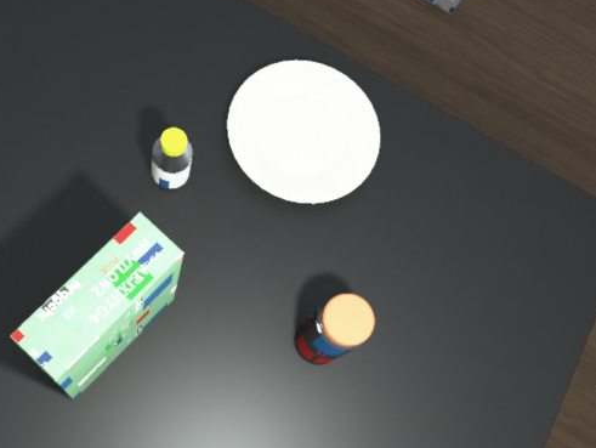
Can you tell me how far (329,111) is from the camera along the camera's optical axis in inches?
40.58

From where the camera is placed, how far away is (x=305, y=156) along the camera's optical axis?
3.286 feet

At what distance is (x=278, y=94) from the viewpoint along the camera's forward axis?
3.345 feet

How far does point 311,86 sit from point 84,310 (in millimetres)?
498

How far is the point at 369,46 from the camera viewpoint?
2.198 meters

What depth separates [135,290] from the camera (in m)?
0.689

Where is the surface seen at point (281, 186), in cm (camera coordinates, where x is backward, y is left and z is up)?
(-96.8, 2.3, 4.9)

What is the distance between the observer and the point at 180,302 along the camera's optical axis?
90.6 centimetres

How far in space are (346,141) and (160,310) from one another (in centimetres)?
34.7

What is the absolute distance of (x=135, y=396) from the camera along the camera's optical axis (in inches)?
33.78

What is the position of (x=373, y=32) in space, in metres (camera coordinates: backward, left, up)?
(-2.216, -0.217, 0.559)

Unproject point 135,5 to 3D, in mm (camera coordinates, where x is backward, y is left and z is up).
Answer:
(-1025, 226, 303)

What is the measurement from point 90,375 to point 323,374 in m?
0.289

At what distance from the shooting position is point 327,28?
2188 millimetres

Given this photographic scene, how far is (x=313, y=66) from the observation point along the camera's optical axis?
40.52 inches
